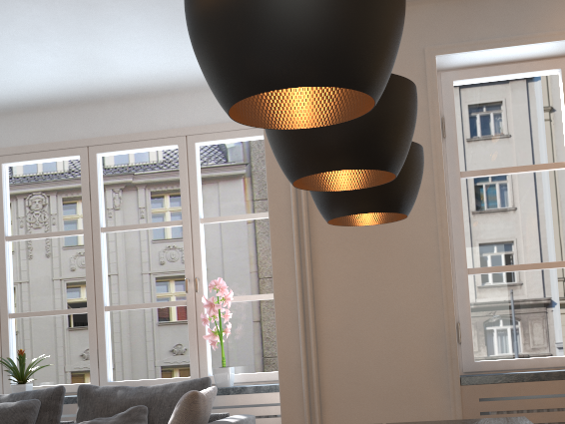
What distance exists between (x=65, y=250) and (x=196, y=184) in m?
59.5

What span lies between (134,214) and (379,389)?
195 feet

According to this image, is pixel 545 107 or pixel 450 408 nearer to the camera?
pixel 450 408

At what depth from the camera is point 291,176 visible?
7.53 feet

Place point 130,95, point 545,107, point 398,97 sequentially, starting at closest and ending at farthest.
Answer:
point 398,97
point 130,95
point 545,107

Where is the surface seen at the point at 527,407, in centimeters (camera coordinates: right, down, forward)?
(123, 98, 435)

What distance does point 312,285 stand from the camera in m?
4.65

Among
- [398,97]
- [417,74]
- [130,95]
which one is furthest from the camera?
[130,95]

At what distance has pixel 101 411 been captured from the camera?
5.03 metres

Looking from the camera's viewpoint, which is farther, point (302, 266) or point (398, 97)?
point (302, 266)

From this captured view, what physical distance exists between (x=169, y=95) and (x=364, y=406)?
2600 mm

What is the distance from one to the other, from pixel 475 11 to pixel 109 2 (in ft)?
6.16

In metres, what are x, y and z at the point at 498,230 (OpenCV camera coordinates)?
(13.27, 1.18, 54.30)

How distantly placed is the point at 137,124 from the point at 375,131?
158 inches

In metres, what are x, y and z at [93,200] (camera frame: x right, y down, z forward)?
(-1.27, -0.08, 5.97)

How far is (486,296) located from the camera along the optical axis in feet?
177

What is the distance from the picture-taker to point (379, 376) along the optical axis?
452 centimetres

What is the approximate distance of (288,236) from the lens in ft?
15.5

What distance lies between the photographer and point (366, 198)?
2.86 meters

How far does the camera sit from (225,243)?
6102cm

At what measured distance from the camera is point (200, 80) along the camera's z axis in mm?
5817

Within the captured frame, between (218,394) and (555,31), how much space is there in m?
2.78

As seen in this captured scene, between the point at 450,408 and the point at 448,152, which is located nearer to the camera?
the point at 450,408
